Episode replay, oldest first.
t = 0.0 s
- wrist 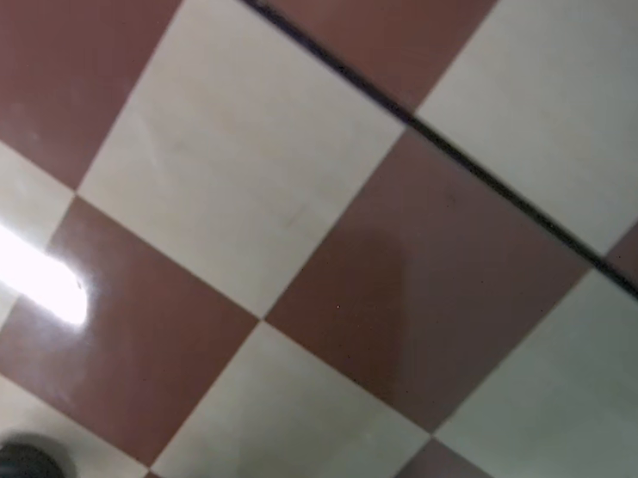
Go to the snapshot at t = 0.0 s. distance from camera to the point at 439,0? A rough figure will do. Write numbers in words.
seven centimetres
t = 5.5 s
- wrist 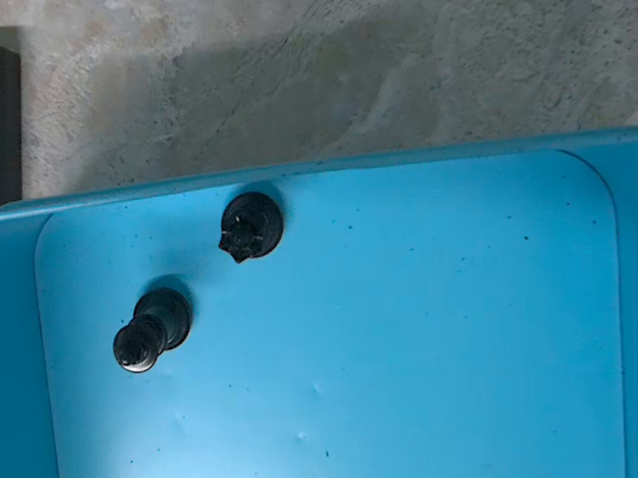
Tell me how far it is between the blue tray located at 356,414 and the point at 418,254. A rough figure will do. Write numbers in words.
five centimetres
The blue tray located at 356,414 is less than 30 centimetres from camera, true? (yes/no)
yes
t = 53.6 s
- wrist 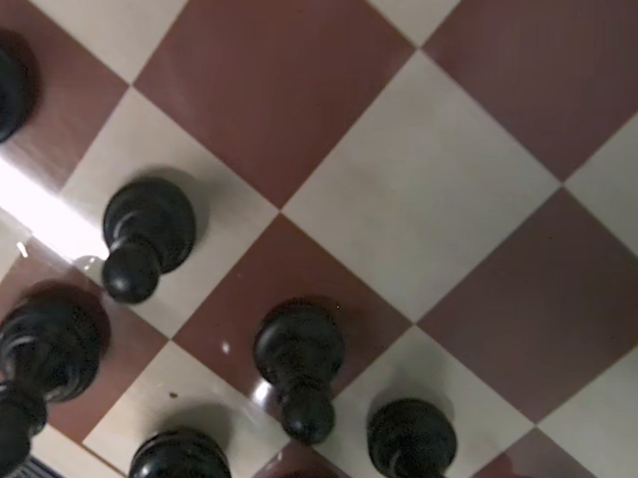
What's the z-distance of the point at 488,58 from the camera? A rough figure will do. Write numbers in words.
ten centimetres
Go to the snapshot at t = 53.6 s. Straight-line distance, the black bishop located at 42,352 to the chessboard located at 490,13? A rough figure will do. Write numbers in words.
nine centimetres
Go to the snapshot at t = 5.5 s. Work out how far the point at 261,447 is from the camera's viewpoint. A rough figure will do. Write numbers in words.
twenty centimetres
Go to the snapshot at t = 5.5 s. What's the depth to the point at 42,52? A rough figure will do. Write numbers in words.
nineteen centimetres
